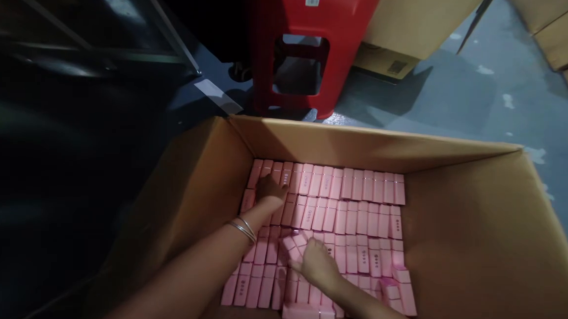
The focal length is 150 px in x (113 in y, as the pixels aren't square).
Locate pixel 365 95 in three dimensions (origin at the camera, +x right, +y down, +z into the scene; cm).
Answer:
(41.3, -42.8, 79.6)

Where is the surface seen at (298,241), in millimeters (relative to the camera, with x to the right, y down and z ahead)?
(37, 281, 376)

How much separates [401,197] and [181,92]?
109.4cm

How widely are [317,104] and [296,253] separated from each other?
0.696 m

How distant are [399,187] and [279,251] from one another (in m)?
0.422

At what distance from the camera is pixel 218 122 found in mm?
238

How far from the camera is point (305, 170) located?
17.90 inches

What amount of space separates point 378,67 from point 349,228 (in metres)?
0.975

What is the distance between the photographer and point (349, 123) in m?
0.739

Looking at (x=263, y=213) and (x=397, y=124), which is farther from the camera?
(x=397, y=124)

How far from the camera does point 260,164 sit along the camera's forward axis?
0.460m

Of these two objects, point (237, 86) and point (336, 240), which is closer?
point (336, 240)

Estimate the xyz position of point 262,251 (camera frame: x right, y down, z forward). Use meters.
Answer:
(-0.058, 0.330, 0.392)

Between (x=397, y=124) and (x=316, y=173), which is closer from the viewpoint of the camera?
(x=316, y=173)

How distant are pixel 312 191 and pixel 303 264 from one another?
0.724 feet

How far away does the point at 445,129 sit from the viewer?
0.756m

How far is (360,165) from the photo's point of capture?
1.379 ft

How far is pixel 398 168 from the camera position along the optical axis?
1.315 feet

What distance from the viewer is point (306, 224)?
1.387 feet

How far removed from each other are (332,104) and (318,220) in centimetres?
63.0

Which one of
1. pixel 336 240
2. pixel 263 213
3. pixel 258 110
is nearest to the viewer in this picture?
pixel 263 213

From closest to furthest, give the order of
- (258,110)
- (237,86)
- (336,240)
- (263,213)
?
(263,213) → (336,240) → (258,110) → (237,86)

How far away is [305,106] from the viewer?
796mm
